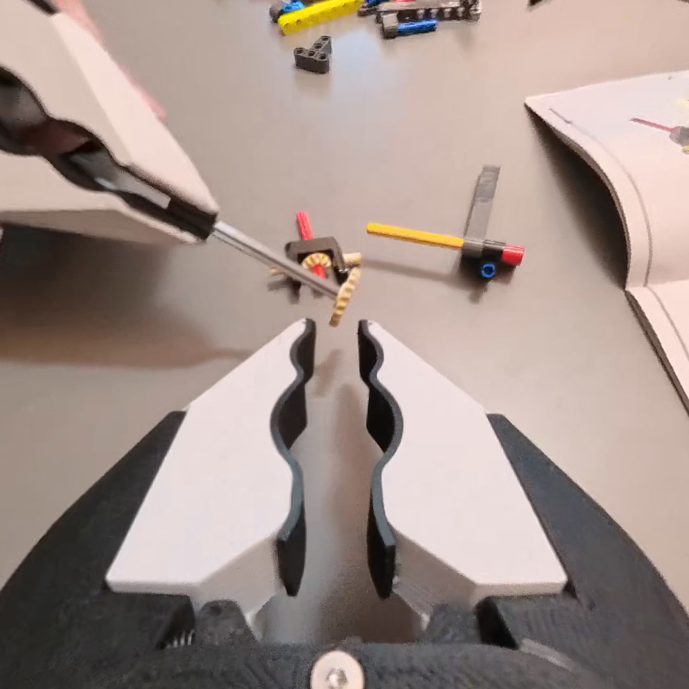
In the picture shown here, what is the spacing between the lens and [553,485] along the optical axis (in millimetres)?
78

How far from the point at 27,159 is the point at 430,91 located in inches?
8.20

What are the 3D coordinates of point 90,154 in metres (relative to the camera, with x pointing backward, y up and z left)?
(-0.267, 0.109, 0.148)

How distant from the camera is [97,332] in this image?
20.0 cm

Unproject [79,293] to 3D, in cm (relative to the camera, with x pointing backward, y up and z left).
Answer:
(-21.1, 2.3, 12.4)

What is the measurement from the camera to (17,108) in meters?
0.170

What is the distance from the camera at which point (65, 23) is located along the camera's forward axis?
0.421 ft

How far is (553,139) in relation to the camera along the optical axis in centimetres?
23.5

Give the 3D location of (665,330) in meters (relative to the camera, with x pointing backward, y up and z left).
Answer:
(-0.175, 0.005, -0.122)

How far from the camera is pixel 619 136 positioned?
8.09 inches

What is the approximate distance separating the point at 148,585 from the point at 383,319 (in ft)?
0.475

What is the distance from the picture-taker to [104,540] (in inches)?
2.62

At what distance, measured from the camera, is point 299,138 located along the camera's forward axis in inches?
9.92

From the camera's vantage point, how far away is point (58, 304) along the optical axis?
0.209 meters
